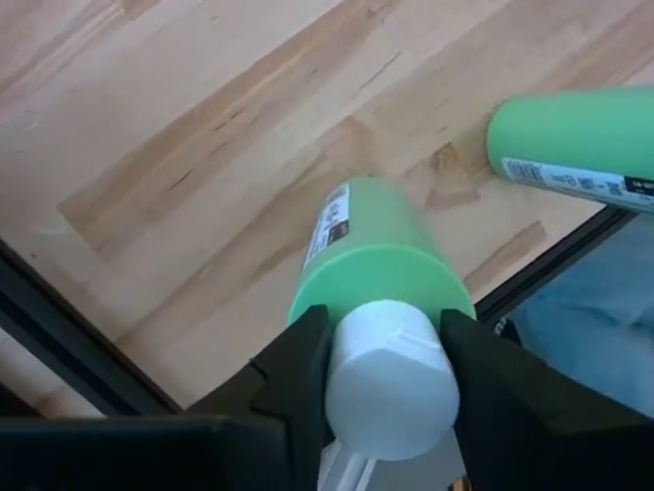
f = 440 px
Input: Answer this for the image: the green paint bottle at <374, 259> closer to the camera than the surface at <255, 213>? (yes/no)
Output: yes
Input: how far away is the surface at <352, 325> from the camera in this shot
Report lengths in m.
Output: 0.095 metres
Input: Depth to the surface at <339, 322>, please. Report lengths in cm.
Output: 10.5 centimetres
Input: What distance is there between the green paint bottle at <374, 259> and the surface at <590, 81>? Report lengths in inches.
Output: 8.6 inches
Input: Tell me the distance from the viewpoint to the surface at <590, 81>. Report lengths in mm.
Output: 243 millimetres
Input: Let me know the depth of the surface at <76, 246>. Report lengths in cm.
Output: 22.4 centimetres
